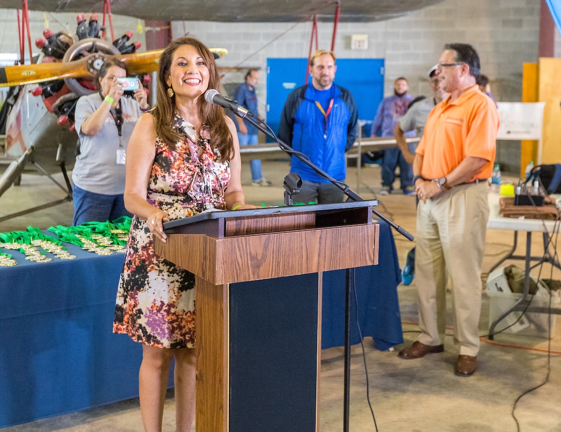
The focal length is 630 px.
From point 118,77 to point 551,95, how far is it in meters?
9.56

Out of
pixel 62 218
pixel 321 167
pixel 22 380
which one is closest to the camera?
pixel 22 380

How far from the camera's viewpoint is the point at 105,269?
2.43 meters

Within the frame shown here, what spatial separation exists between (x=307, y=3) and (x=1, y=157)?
305 cm

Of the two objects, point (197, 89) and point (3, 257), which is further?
point (3, 257)

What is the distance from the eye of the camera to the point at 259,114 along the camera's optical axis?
33.4 feet

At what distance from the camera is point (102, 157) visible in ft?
10.3

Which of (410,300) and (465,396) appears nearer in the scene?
(465,396)

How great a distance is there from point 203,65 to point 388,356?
2105 mm

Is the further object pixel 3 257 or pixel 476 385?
pixel 476 385

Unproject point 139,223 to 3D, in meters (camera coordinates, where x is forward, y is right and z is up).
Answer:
(1.87, -0.42, -0.02)

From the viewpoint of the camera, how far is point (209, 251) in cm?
140

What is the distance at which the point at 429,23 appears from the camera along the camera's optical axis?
1215cm

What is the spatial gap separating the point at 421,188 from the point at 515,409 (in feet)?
3.64

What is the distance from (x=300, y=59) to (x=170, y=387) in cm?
922

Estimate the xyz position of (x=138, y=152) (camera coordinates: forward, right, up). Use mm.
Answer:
(1777, -402, 181)

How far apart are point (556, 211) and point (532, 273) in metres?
1.64

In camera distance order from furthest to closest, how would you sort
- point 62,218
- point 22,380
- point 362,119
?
point 362,119 → point 62,218 → point 22,380

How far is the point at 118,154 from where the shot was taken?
10.3 ft

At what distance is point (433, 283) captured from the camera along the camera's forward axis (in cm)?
329

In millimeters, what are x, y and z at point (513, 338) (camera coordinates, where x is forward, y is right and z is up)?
(3684, 1373, -719)

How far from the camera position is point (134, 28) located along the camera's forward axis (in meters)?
5.63

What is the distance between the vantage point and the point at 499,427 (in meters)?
2.55
